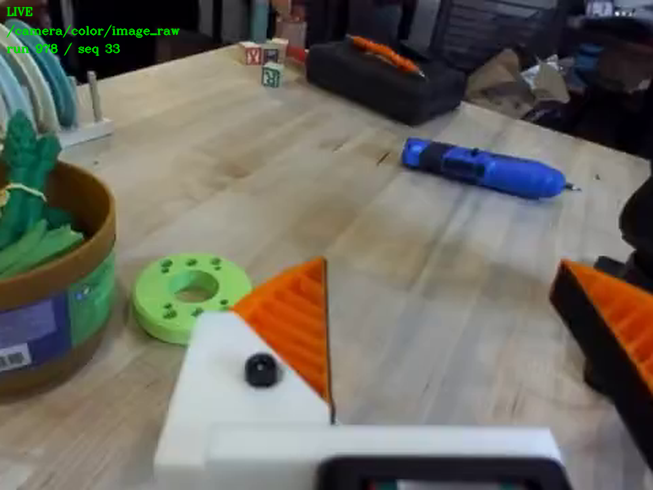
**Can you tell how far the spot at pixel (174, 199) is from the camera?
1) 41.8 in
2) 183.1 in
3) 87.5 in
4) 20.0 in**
4) 20.0 in

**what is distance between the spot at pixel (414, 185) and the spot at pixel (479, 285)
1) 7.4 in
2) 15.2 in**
1) 7.4 in

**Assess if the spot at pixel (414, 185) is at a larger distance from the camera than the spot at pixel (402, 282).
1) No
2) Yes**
2) Yes

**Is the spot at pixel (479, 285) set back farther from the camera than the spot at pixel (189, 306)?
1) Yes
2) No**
1) Yes

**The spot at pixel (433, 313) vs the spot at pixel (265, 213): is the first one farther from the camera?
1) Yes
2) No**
2) No

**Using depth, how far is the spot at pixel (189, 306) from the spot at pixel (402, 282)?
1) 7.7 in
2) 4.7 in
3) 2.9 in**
1) 7.7 in

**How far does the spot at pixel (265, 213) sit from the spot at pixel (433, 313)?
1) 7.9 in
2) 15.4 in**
1) 7.9 in

